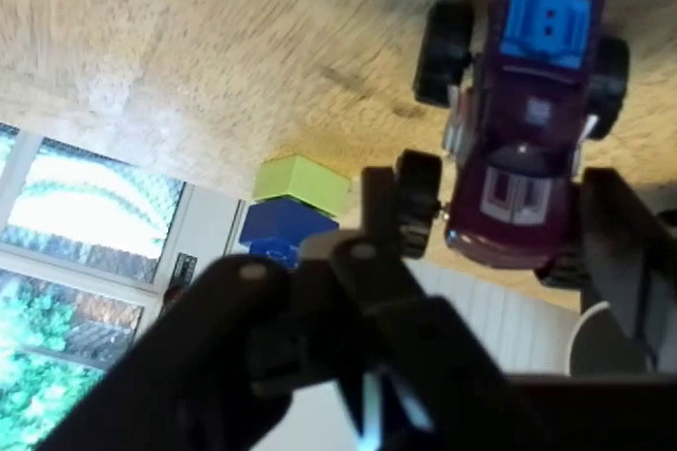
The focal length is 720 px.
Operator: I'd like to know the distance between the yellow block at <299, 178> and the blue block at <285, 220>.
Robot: 2.0cm.
